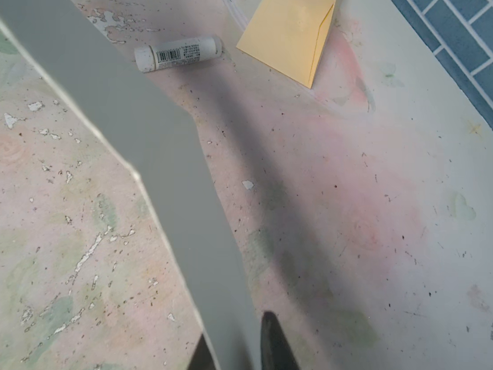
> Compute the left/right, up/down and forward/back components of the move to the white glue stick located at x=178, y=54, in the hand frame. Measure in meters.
Left 0.063 m; up 0.032 m; forward 0.290 m.
